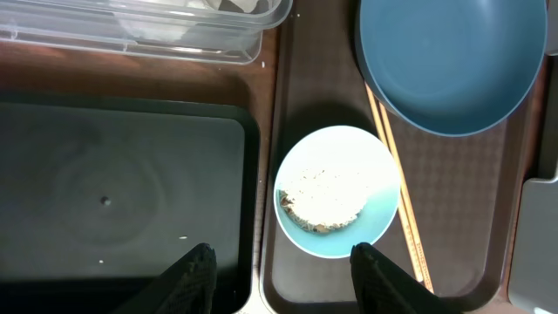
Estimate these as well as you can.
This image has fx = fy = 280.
[request] What's the depth to point (137,167) (inches)? Tell me briefly.
[reply] Point (137,167) is at a depth of 10.3 inches.
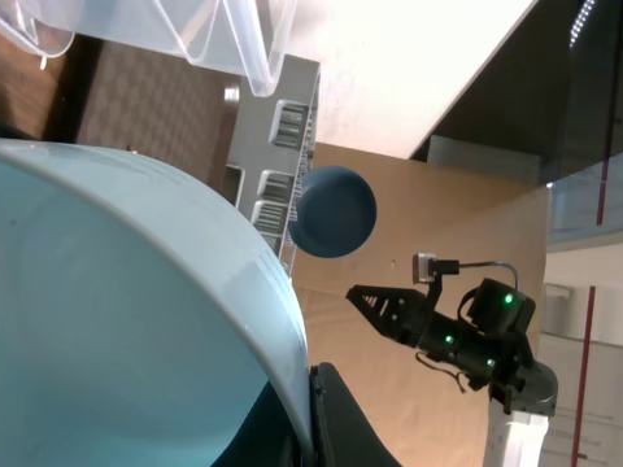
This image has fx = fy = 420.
[request] What's the depth to point (390,273) (inches)? Tell me briefly.
[reply] Point (390,273) is at a depth of 45.6 inches.
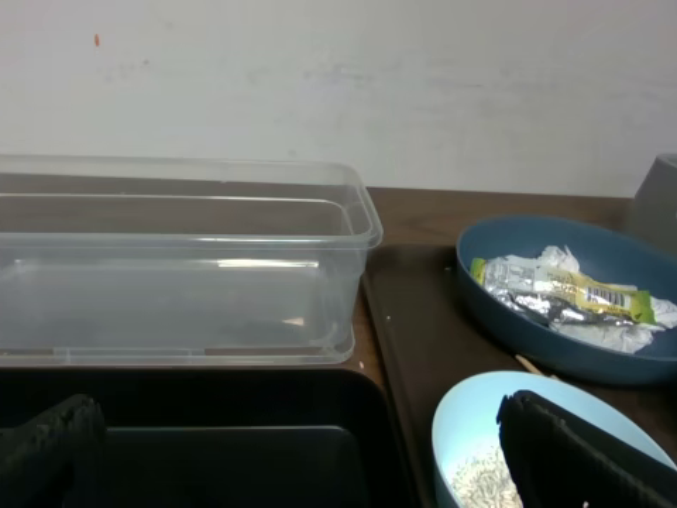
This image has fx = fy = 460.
[request] What's the depth to point (72,206) (inches)? Tell me briefly.
[reply] Point (72,206) is at a depth of 15.4 inches.
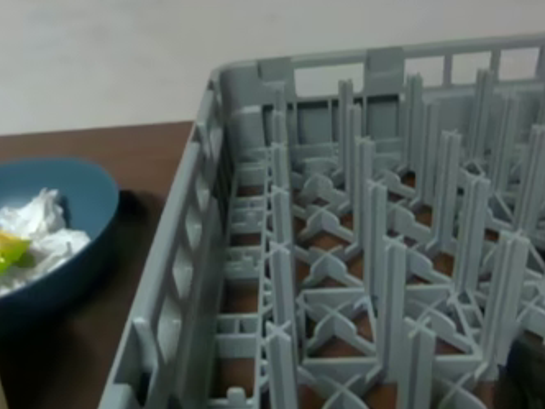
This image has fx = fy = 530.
[request] What's the depth to point (192,255) (inches)? Tell me briefly.
[reply] Point (192,255) is at a depth of 11.5 inches.
